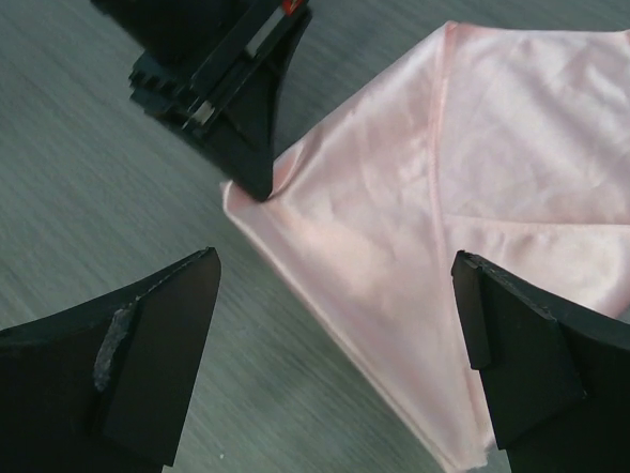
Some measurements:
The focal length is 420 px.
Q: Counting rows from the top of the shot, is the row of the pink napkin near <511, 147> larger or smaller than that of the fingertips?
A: The row number is smaller for the pink napkin near <511, 147>.
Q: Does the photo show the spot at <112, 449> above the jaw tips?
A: No.
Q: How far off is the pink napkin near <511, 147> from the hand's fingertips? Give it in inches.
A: The gap is 8.1 in.
